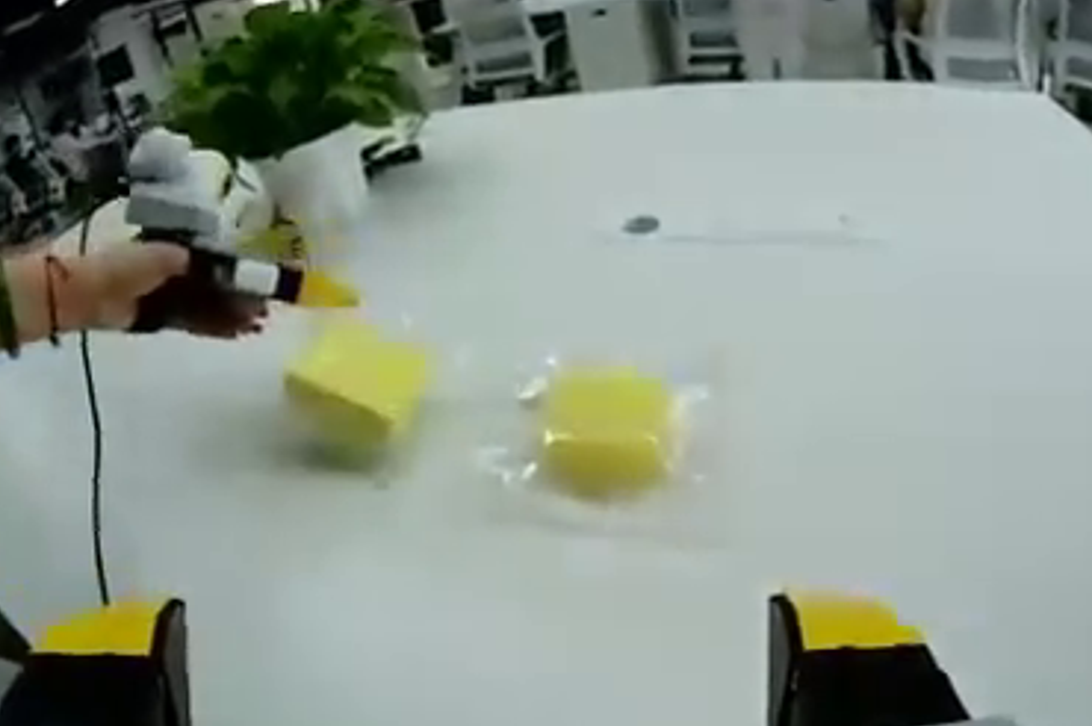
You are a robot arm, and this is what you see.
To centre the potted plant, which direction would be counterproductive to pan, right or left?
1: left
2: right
2: right
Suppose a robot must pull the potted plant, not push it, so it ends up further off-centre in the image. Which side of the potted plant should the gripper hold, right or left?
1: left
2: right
1: left
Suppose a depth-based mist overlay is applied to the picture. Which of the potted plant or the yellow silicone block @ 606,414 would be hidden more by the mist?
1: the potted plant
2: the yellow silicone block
1: the potted plant
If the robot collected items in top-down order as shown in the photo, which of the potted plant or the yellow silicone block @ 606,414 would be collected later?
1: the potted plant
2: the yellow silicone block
2: the yellow silicone block
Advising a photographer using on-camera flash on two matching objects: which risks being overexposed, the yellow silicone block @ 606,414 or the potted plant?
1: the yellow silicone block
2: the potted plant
1: the yellow silicone block
